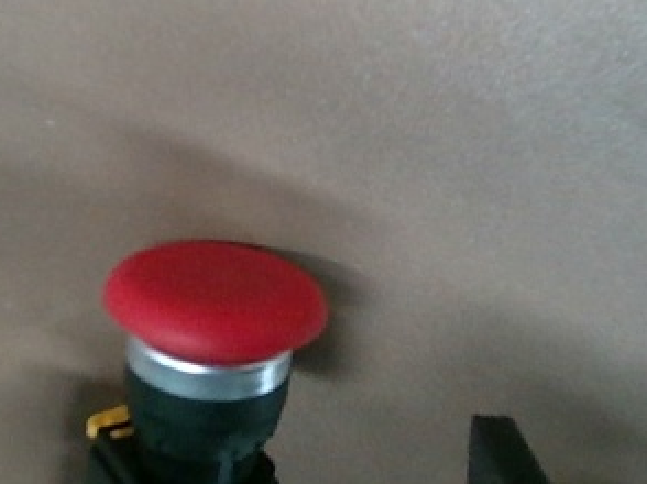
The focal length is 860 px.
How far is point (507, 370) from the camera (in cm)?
18.3
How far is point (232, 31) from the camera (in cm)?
15.3
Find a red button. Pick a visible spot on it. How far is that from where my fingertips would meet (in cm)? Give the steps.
Where the fingertips would meet: pixel (219, 468), depth ≈ 16.4 cm
Red button: pixel (201, 300), depth ≈ 14.2 cm
Forward = object depth - fingertip depth = 14.2 - 16.4 = -2.2 cm
Right of the fingertips ≈ -0.2 cm
Down from the fingertips ≈ -3.7 cm
Total distance = sqrt(forward^2 + right^2 + down^2) = sqrt((-2.2)^2 + (-0.2)^2 + (-3.7)^2) = 4.3 cm
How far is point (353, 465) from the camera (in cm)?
18.6
